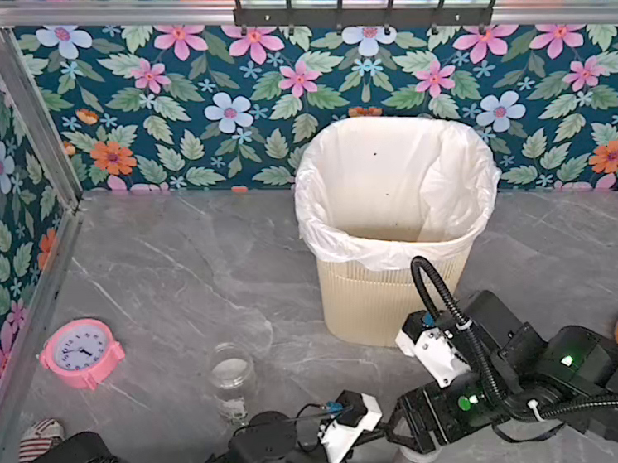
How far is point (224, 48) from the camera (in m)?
1.01
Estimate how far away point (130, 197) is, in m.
1.25
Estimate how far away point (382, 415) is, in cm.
70.0
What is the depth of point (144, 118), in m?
1.13
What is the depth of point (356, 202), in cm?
99.7
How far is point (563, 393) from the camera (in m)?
0.51
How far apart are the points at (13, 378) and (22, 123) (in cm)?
44.9
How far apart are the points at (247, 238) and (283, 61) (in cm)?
33.3
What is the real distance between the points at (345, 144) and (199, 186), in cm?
44.2
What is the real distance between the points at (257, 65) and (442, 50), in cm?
31.7
